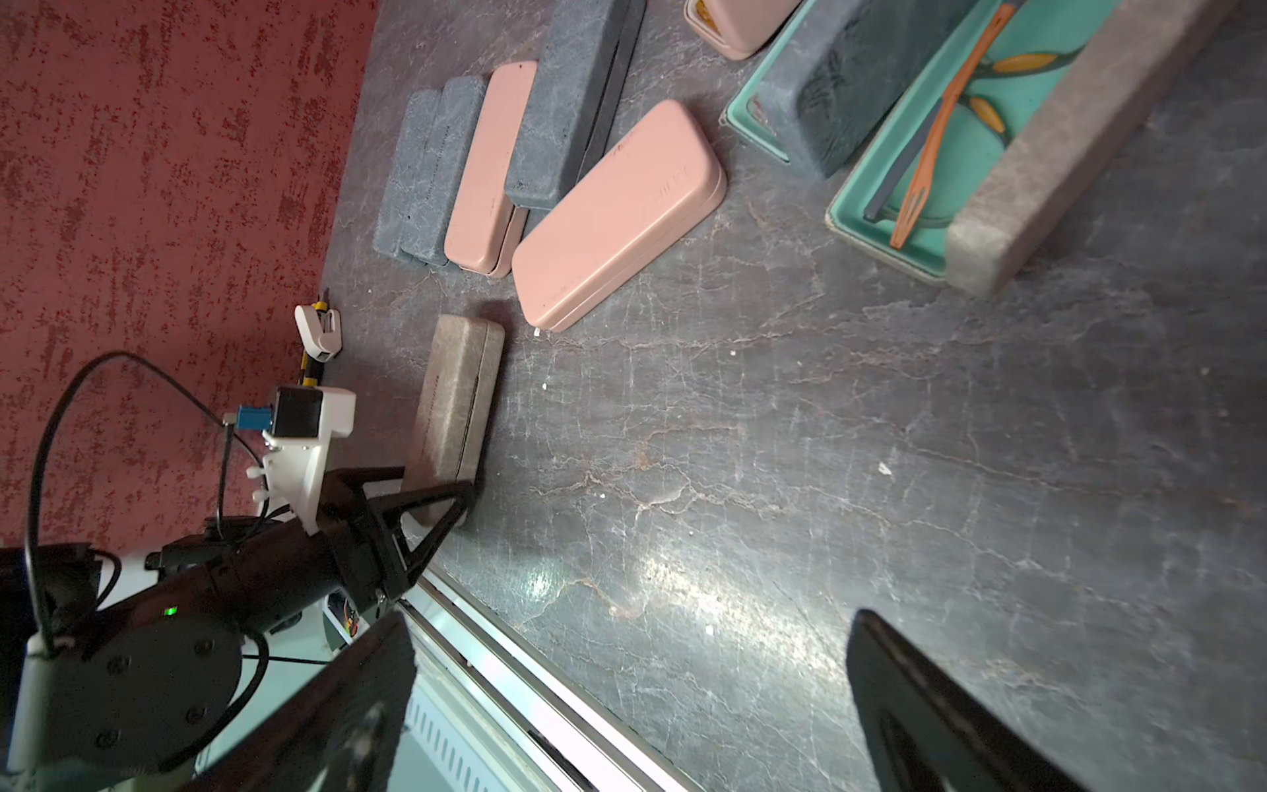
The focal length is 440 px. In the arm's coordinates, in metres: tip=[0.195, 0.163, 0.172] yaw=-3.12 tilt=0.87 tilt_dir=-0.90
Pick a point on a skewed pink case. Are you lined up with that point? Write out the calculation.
Skewed pink case: pixel (653, 188)
Where the gripper would land if it went straight down: (817, 549)
Error right in the picture ≈ -0.074 m
Error up in the picture ≈ 0.198 m
Picture right, in the arm's axes = (cos(yaw), sin(yaw)) = (cos(-3.12), sin(-3.12)) = (-1.000, -0.022)
Picture up, in the arm's axes = (-sin(yaw), cos(yaw)) = (0.022, -1.000)
Move = error right × picture right + error up × picture up = -0.074 × (-1.000, -0.022) + 0.198 × (0.022, -1.000) = (0.078, -0.196) m
Goal = tip + move = (0.195, 0.163) + (0.078, -0.196) = (0.273, -0.033) m
Length of the move = √(0.078² + (-0.196)²) = 0.211 m
Lined up (within 0.02 m)? 0.211 ≥ 0.02, so no
